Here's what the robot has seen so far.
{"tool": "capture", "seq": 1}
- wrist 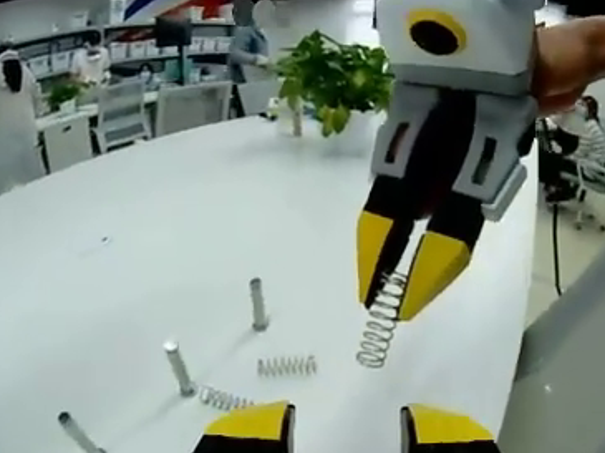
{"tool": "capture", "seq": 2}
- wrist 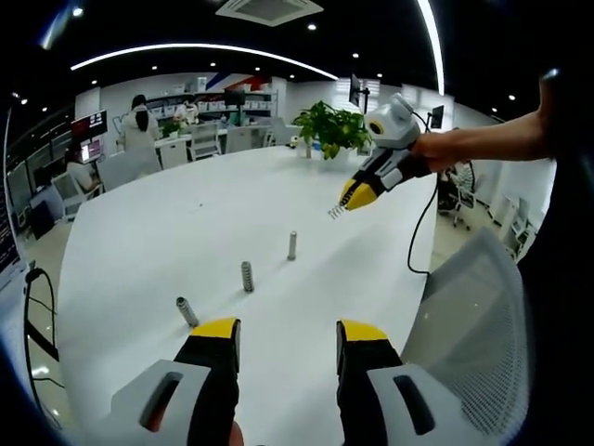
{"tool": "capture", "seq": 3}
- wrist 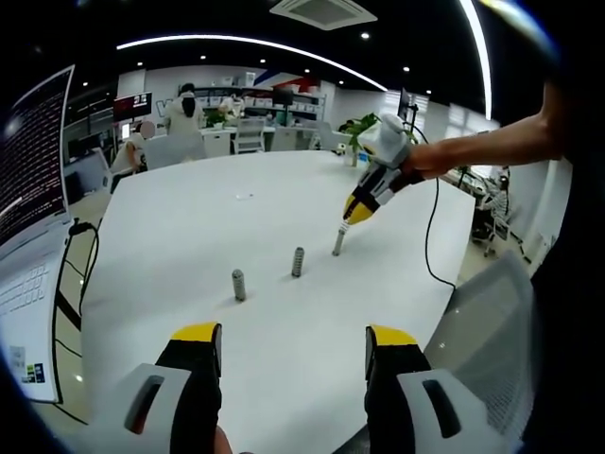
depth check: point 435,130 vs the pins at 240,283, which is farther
Point 435,130.
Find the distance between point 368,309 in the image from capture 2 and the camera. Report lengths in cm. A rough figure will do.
Around 28 centimetres.
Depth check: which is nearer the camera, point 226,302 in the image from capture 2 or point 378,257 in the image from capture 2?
Point 226,302 in the image from capture 2.
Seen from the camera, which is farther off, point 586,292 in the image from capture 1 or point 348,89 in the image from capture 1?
Point 348,89 in the image from capture 1.
